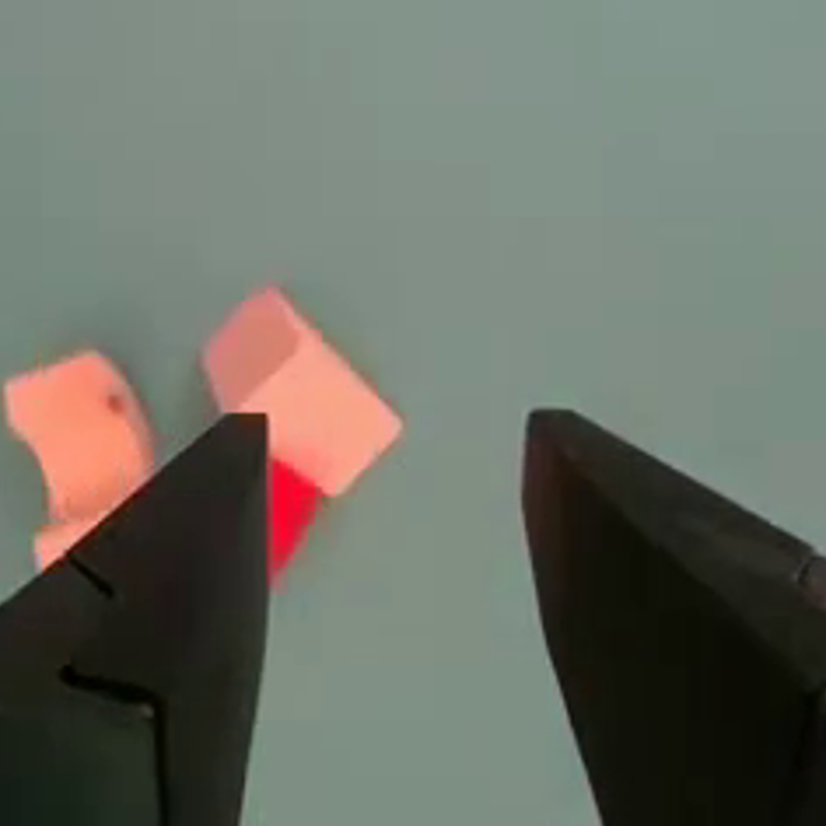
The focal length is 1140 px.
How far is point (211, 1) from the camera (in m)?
0.350
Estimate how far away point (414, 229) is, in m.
0.324
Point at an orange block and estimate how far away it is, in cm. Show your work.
Location: (278, 376)
Edge pixels: (224, 322), (365, 463)
Size in pixels = √((365 − 224)² + (463 − 322)²) = 199 px
Actual size ≈ 5.7 cm
Depth = focal length × actual size ÷ size in pixels = 1140 × 5.7 ÷ 199 = 32.7 cm
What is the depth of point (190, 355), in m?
0.339
